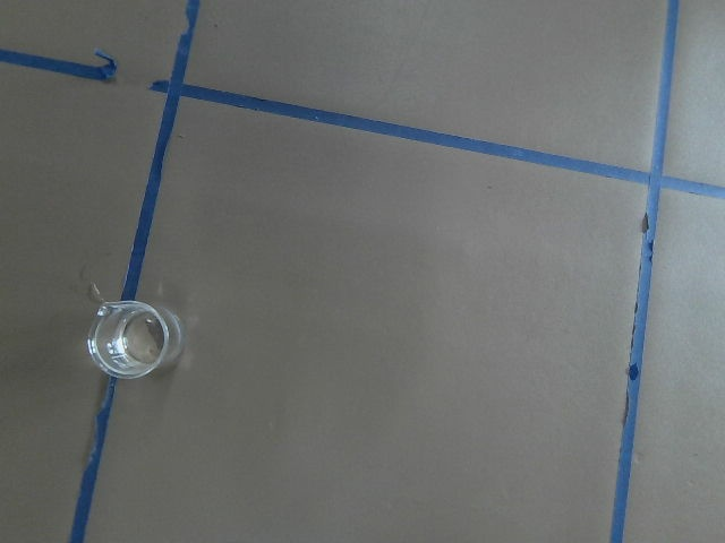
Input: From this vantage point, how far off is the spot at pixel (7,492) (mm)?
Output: 375 mm or so.
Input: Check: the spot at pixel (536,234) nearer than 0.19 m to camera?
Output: Nope
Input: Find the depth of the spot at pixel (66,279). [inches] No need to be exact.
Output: 15 in or so.
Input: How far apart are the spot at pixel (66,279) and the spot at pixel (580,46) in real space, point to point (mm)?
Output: About 457 mm apart.
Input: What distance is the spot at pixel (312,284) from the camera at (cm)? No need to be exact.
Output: About 41 cm from the camera.
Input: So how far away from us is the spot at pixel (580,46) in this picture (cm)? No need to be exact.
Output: The spot at pixel (580,46) sits about 45 cm away.
